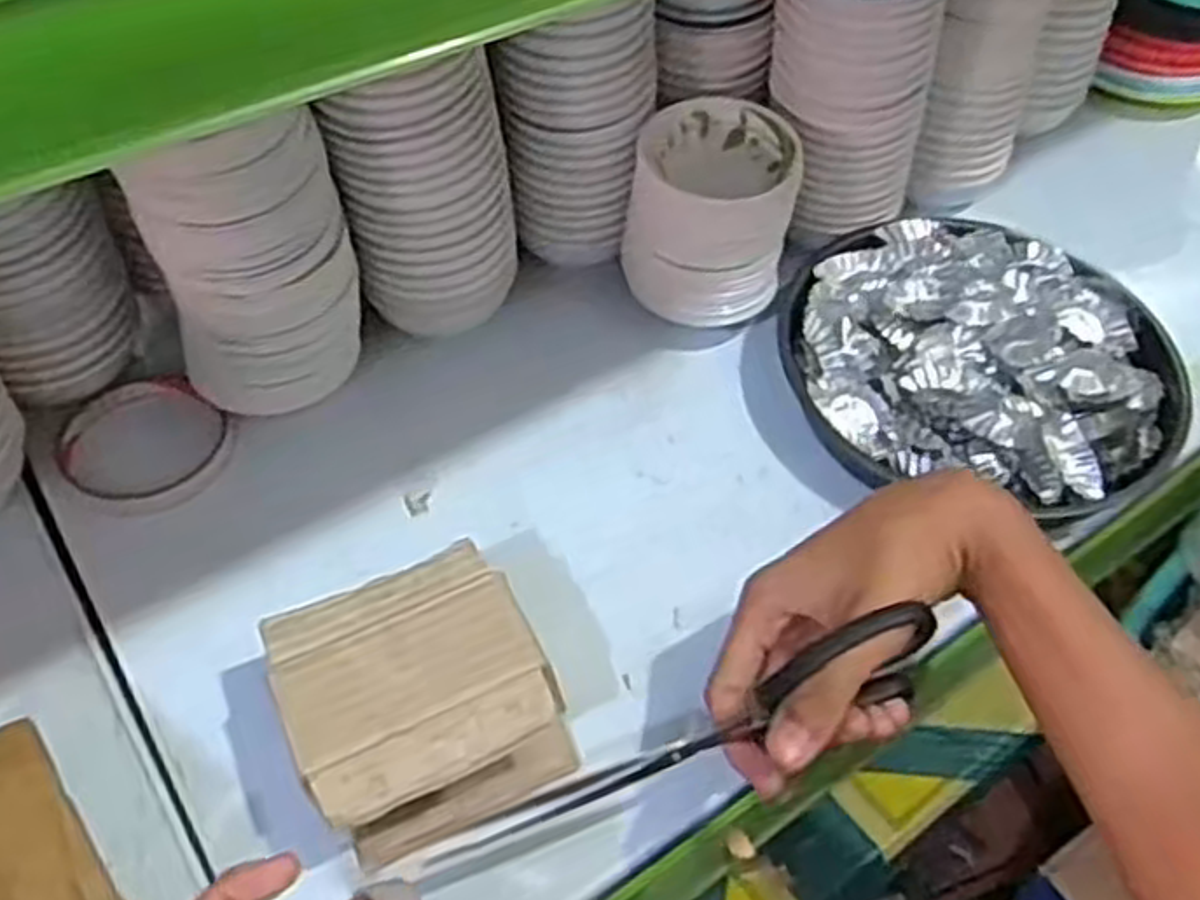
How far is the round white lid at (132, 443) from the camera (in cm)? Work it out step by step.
Opposite edges: (55, 445), (230, 443)
Actual size ~ 8.9 cm
Size in pixels = sqrt((230 - 55)**2 + (445 - 443)**2) = 175 px
Focal length ~ 1130 px
Distance = focal length * actual size / size in pixels = 1130 * 8.9 / 175 = 57.5 cm
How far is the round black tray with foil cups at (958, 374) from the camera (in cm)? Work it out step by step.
Opposite edges: (785, 377), (1188, 377)
Actual size ~ 22.3 cm
Size in pixels = 1188 - 785 = 403 px
Distance = focal length * actual size / size in pixels = 1130 * 22.3 / 403 = 62.5 cm
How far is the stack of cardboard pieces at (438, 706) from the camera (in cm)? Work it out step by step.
Opposite edges: (291, 761), (537, 638)
Actual size ~ 11.3 cm
Size in pixels = sqrt((537 - 291)**2 + (761 - 638)**2) = 275 px
Distance = focal length * actual size / size in pixels = 1130 * 11.3 / 275 = 46.4 cm
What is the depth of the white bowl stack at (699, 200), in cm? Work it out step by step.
Opposite edges: (710, 97), (710, 330)
Actual size ~ 13.2 cm
Size in pixels = 330 - 97 = 233 px
Distance = focal length * actual size / size in pixels = 1130 * 13.2 / 233 = 64.0 cm
